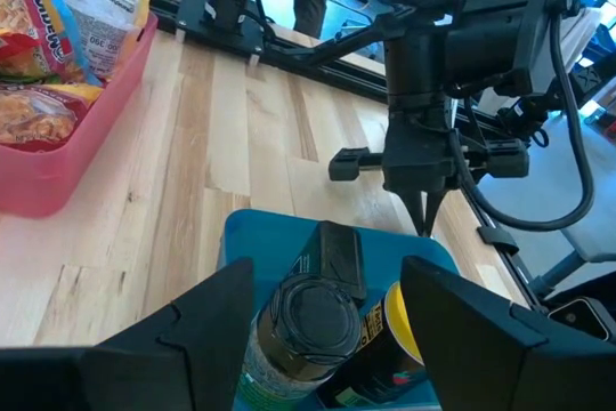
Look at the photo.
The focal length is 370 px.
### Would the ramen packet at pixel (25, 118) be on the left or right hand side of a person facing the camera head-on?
right

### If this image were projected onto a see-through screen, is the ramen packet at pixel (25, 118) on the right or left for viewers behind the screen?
right

